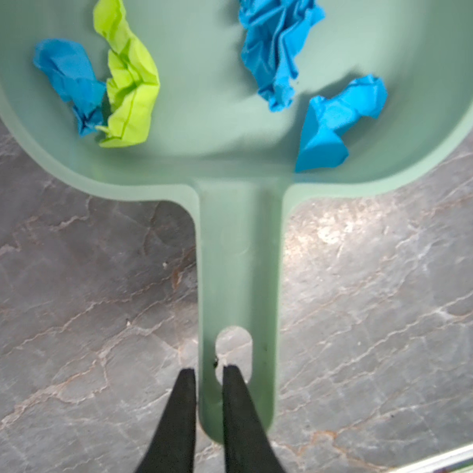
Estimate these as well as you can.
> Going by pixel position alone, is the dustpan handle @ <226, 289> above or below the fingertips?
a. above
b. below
a
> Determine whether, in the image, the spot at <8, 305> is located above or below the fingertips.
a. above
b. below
a
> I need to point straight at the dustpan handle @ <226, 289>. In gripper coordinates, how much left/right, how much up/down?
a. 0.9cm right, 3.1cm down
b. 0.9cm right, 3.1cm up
b
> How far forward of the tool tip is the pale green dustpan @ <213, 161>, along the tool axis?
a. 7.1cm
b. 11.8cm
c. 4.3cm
c
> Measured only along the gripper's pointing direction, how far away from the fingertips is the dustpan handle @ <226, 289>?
1.2cm
